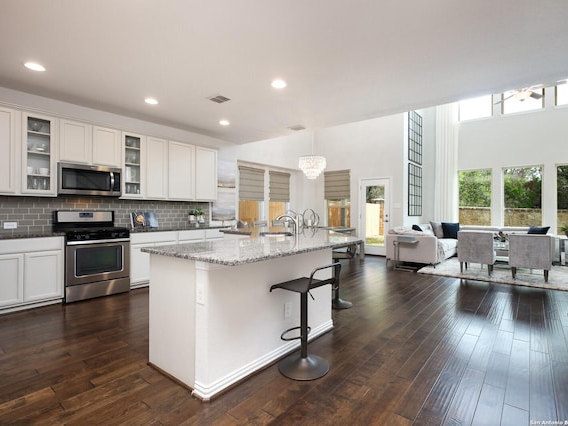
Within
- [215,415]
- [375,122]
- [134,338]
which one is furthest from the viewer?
[375,122]

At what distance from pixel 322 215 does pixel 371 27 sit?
670cm

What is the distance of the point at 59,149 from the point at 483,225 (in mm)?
9053

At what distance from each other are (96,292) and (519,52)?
5.39 m

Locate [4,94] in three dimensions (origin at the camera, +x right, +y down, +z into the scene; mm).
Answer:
(-3226, -1371, 3803)

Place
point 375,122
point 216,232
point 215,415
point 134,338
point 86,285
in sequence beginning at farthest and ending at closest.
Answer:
1. point 375,122
2. point 216,232
3. point 86,285
4. point 134,338
5. point 215,415

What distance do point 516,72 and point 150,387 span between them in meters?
4.25

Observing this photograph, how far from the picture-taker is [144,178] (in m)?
4.95

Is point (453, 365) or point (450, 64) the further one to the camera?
point (450, 64)

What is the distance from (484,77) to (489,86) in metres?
0.30

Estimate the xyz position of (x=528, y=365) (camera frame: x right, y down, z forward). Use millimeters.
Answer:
(1849, 1152, 2314)

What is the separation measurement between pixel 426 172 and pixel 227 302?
825 cm

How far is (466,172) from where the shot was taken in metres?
8.46

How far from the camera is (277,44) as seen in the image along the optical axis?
2.70 m

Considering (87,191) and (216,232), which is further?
(216,232)

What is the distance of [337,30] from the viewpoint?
8.07 ft

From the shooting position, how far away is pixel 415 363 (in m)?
2.40

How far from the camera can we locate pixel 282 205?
27.6 feet

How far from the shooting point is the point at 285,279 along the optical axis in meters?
2.61

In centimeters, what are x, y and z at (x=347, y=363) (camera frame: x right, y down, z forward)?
(49, 116, 241)

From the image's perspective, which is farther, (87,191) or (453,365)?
(87,191)

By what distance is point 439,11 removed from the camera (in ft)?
7.20

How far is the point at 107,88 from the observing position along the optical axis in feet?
12.3
